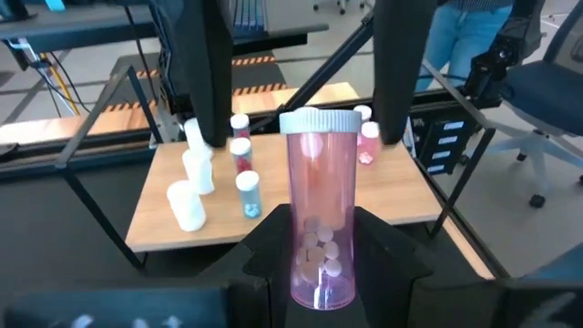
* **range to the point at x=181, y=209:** 0.340 meters
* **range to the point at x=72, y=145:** 0.270 meters
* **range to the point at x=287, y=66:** 2.666 meters
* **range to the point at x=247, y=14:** 0.823 meters
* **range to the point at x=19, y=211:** 0.441 meters
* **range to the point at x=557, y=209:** 1.488 meters
